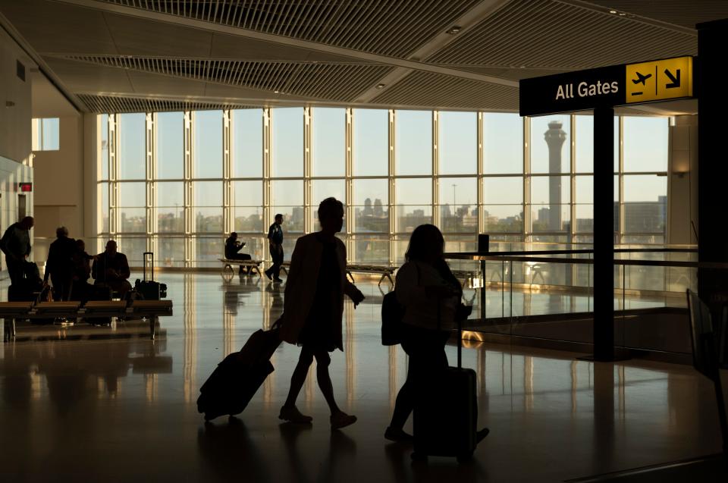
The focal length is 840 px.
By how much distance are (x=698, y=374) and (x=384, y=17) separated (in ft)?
25.6

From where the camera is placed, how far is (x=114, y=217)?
2959 centimetres

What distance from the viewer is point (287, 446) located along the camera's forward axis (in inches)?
195

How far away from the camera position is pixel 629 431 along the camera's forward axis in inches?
210

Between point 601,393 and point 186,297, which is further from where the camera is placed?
point 186,297

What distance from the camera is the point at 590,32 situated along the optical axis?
13.6 metres

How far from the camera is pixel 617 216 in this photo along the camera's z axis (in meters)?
26.3

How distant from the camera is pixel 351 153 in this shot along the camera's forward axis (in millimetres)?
27859

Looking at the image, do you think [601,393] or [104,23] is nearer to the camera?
[601,393]

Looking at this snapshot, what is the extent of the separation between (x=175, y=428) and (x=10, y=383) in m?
2.38

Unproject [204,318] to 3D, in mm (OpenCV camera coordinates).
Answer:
(-2324, 1126, 12211)

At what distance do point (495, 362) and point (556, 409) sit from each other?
7.37ft

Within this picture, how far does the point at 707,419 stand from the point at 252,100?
18.6 meters

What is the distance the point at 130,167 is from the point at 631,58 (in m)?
19.1

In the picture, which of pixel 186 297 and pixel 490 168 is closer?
pixel 186 297

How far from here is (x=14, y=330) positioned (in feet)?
34.4

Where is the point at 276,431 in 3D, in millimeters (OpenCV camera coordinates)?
(-558, 1207, 5340)

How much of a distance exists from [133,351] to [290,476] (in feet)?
16.5

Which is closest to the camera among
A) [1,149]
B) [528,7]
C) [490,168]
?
[528,7]

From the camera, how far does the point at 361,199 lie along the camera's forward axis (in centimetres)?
2805

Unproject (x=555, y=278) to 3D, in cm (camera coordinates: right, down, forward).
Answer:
(236, 46, 1035)

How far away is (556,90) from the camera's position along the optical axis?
8.32 m

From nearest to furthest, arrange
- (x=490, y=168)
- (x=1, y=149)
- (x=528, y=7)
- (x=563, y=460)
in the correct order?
(x=563, y=460) → (x=528, y=7) → (x=1, y=149) → (x=490, y=168)
